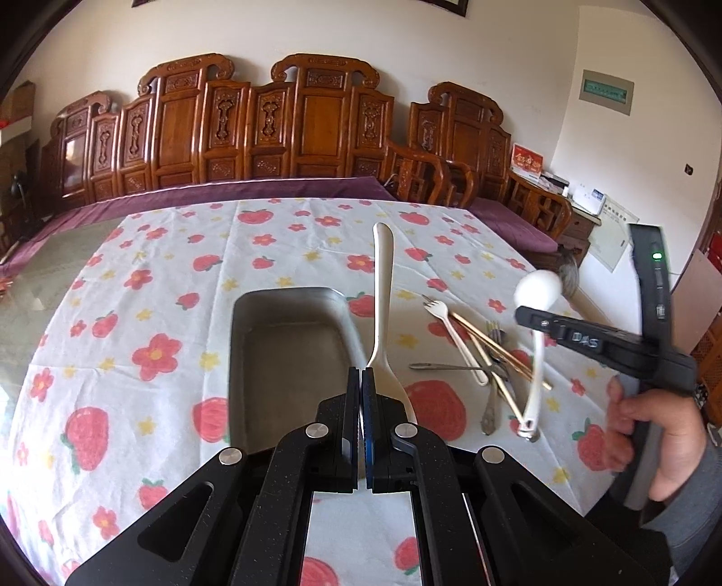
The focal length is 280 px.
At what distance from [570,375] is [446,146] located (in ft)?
4.481

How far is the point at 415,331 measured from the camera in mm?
358

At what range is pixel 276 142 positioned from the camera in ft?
3.526

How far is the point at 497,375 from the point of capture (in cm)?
31.2

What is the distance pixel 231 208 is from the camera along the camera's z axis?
57.5cm

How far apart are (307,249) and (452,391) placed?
13.02 inches

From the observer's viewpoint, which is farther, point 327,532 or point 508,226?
point 508,226

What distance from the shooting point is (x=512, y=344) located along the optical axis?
0.367 m

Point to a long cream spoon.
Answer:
[384, 307]

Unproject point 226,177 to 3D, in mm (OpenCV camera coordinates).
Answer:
(-628, -604, 1089)

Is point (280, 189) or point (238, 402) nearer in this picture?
point (238, 402)

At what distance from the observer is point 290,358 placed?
294mm

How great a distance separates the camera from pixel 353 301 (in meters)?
0.386

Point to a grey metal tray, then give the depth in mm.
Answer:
(289, 361), 291 mm

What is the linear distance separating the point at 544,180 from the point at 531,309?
1.835 meters

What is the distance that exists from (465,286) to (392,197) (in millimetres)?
753

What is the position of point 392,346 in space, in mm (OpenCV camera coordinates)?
(39, 48, 333)

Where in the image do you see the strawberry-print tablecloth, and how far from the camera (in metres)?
(149,280), 0.350 metres

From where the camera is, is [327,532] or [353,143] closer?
[327,532]

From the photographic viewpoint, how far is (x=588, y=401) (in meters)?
0.293
